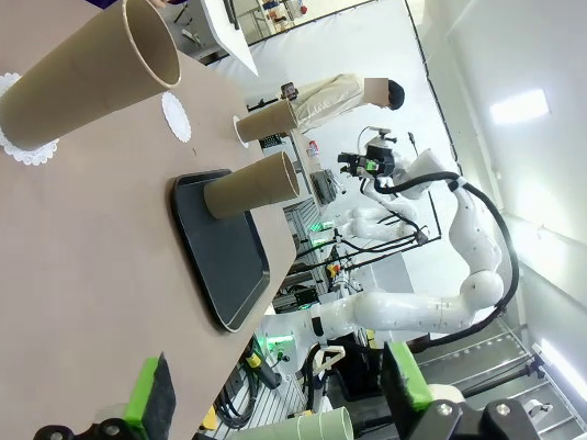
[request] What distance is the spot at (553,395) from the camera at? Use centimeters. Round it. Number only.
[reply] 255
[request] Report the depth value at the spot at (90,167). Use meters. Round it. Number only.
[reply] 0.40
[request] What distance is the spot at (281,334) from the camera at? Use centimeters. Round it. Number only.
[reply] 111
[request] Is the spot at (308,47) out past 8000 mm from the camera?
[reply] nope
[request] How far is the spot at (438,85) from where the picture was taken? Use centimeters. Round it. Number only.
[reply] 428
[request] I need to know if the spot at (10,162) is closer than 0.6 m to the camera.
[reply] yep
